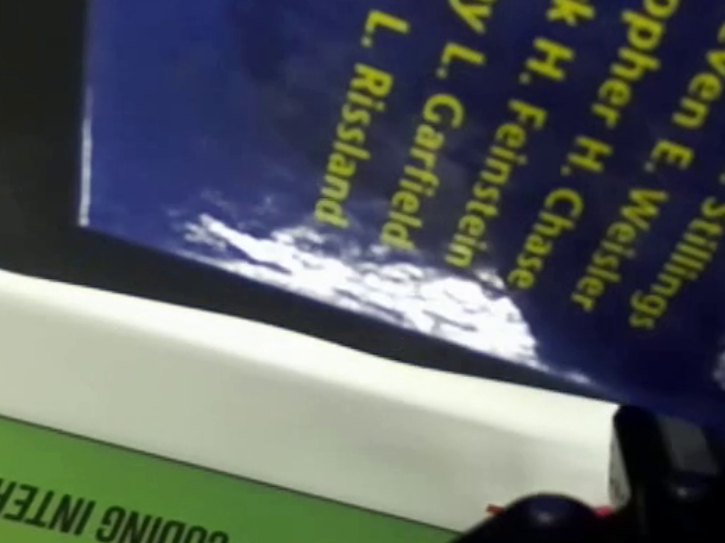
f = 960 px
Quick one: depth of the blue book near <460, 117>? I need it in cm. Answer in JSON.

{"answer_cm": 11.0}

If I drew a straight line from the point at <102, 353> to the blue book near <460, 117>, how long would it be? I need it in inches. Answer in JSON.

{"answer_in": 4.8}

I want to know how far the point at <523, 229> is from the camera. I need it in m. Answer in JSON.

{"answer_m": 0.118}

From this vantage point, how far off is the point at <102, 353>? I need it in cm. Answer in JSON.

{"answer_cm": 20.7}

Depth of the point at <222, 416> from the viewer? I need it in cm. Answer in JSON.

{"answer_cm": 21.3}

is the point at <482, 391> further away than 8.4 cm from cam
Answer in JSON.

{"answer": true}

